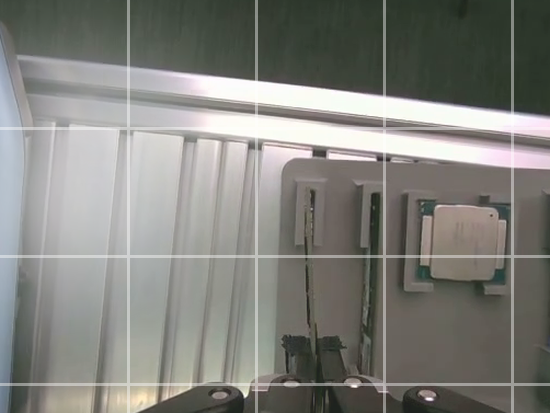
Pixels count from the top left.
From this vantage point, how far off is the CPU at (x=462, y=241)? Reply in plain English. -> The distance between the lens and the CPU at (x=462, y=241) is 24.0 cm.
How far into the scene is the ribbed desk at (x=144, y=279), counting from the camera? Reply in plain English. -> From where the picture was taken, the ribbed desk at (x=144, y=279) is about 26.9 cm away.
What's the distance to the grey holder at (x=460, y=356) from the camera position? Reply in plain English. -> The distance between the lens and the grey holder at (x=460, y=356) is 25.4 cm.
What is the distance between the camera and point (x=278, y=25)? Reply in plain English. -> Point (x=278, y=25) lies at roughly 110.4 cm from the camera.
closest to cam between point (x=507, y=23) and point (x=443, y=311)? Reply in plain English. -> Comparing how far point (x=507, y=23) and point (x=443, y=311) are from the camera, the nearer is point (x=443, y=311).
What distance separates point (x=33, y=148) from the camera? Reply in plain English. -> Judging by eye, point (x=33, y=148) is 27.1 cm from the camera.
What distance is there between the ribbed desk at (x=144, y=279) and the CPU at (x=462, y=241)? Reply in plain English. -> The distance separating the ribbed desk at (x=144, y=279) and the CPU at (x=462, y=241) is roughly 19.2 cm.
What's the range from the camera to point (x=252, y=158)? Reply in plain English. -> From the lens, point (x=252, y=158) is about 26.9 cm away.
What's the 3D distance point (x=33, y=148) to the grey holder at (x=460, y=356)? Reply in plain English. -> The Euclidean distance from point (x=33, y=148) to the grey holder at (x=460, y=356) measures 29.1 cm.
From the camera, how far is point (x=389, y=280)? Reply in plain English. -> From the lens, point (x=389, y=280) is about 25.4 cm away.
